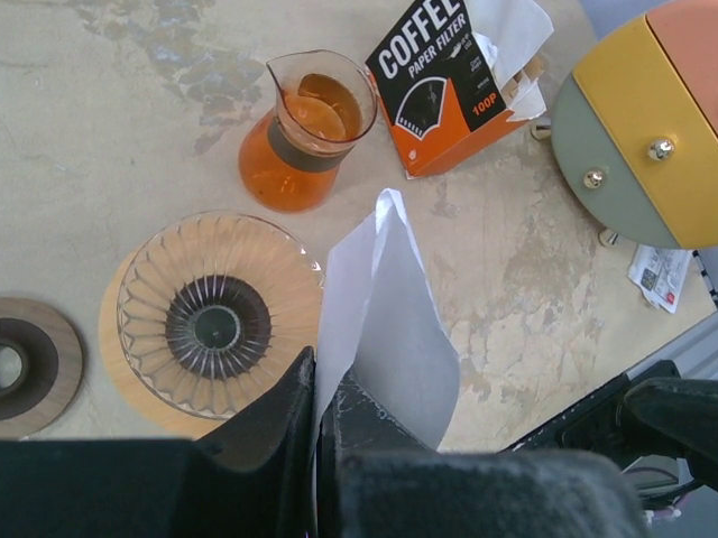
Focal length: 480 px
Query: Depth order question: does the spot at pixel (x=572, y=510) come after the spot at pixel (x=182, y=293) going away from the camera? Write 1 for yes and 0 for no.
Result: 0
Query: depth of the spot at pixel (x=198, y=381)
Answer in inches. No need to be exact. Say it as you would aloud.
Result: ten inches
Query: Which has the larger depth value, the spot at pixel (x=632, y=173) or the spot at pixel (x=524, y=101)?
Result: the spot at pixel (x=632, y=173)
Query: I'd like to know the distance between the spot at pixel (x=524, y=101) and the spot at pixel (x=255, y=390). Answer in inches. No need to be exact. Say it as you would aloud.
Result: thirteen inches
Query: Distance of the spot at pixel (x=255, y=390) from the lens? Answer in inches. No need to be exact. Say it as you would aloud.
Result: ten inches
Query: Check whether the distance from the camera to the spot at pixel (x=91, y=319) exceeds 30 inches. Write 1 for yes and 0 for no.
Result: 0
